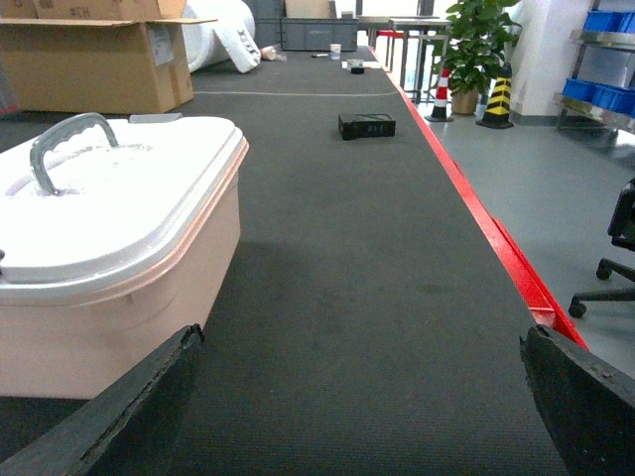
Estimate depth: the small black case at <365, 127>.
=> Somewhere near 99.8 cm.
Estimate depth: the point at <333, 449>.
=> Somewhere near 31.0 cm.
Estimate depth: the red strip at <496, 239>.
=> Somewhere near 57.2 cm.
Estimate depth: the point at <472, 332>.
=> Somewhere near 40.9 cm.
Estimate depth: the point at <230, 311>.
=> Somewhere near 43.5 cm.
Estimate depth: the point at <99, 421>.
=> Somewhere near 6.9 cm.
